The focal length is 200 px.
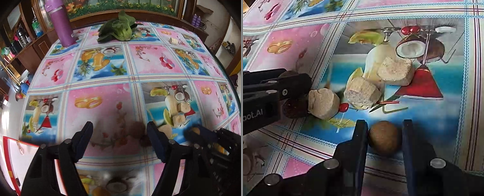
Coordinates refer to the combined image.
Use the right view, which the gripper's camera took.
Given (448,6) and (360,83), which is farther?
(448,6)

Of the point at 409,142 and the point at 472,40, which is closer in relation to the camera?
the point at 409,142

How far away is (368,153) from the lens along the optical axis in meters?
0.13

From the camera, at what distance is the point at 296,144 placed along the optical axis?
0.16m

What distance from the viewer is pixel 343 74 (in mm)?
174

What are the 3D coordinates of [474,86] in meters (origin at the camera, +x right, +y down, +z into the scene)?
(0.076, -0.006, 0.122)

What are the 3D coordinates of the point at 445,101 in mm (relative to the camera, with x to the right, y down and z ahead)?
(55, 3, 127)

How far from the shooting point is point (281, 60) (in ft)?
0.74

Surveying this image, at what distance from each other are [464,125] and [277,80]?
0.14 m

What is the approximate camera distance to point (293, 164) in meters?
0.15

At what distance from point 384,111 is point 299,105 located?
7.1 cm

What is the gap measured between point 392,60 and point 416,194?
10.1 cm

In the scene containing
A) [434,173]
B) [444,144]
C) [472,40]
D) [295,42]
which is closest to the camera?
[434,173]

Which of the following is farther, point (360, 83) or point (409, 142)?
point (360, 83)

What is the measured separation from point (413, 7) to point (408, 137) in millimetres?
139

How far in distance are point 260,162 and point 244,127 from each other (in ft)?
0.29

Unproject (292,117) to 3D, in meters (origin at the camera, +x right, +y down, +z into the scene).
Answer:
(-0.062, 0.018, 0.167)

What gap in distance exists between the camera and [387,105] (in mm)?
143

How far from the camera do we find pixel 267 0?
1.185 ft

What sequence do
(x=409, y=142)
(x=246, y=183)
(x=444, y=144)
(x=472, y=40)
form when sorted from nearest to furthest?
(x=409, y=142)
(x=444, y=144)
(x=472, y=40)
(x=246, y=183)

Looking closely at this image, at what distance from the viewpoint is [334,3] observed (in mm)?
241

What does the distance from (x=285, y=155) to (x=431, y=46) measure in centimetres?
15.3

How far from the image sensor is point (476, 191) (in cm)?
6.2
